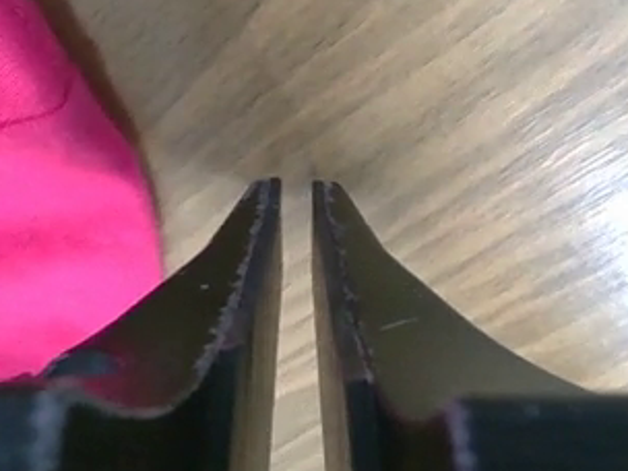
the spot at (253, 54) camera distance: 14.1 centimetres.
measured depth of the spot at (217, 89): 14.6 centimetres.
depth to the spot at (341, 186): 15.9 centimetres.
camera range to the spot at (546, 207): 15.9 centimetres.
